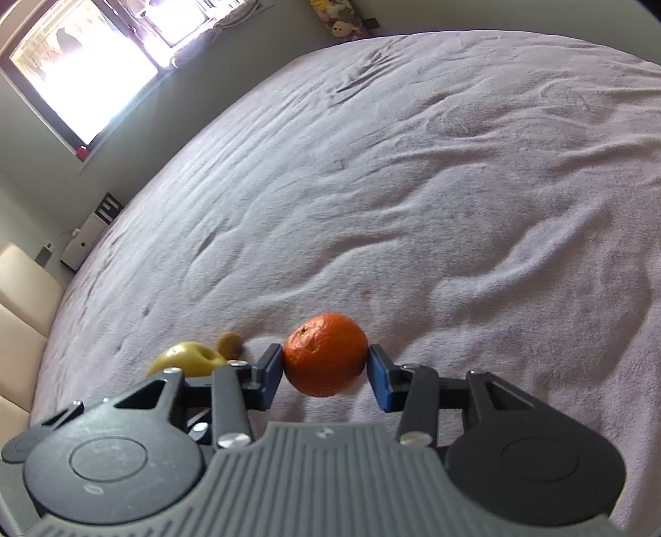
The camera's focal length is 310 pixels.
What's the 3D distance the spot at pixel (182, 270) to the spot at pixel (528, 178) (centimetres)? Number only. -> 48.5
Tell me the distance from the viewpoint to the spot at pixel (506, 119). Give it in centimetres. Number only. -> 26.8
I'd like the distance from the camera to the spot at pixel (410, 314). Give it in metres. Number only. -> 0.213
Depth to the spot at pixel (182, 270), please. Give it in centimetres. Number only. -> 46.8
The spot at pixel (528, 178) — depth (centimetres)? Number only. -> 21.7
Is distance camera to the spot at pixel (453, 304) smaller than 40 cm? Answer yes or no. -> yes
